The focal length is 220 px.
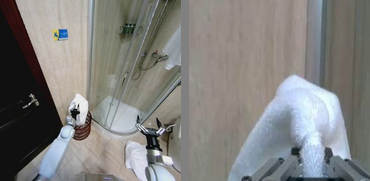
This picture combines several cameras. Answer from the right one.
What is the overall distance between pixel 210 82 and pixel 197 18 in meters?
0.070

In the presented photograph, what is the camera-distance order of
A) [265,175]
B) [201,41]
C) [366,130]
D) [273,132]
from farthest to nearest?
[366,130] → [201,41] → [273,132] → [265,175]

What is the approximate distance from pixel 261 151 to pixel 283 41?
27.8 cm

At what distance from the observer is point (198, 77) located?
310 millimetres

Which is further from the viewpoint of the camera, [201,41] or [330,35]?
[330,35]

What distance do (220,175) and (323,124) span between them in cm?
22.0

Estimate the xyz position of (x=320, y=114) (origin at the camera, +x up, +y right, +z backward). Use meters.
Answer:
(-0.017, 0.038, -0.196)

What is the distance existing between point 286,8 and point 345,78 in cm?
19.2

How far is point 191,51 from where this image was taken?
30.0cm

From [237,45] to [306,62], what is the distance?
0.224m

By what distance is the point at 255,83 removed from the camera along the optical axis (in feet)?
1.307

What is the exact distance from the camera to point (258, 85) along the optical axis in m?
0.407

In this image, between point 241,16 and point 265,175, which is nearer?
point 265,175

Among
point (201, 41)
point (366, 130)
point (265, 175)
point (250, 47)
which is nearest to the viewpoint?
point (265, 175)

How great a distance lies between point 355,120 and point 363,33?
0.157 m

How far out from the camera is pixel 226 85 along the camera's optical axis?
1.145 ft

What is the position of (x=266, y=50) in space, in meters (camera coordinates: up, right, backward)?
(0.057, -0.023, -0.417)

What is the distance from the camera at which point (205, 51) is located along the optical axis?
316 millimetres

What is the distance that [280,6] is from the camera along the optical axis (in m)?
0.438

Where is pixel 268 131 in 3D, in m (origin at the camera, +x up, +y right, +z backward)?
(-0.028, -0.009, -0.206)

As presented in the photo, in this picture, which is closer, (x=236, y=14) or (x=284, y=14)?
(x=236, y=14)

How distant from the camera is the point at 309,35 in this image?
53.1 centimetres

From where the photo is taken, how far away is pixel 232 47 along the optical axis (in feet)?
1.154
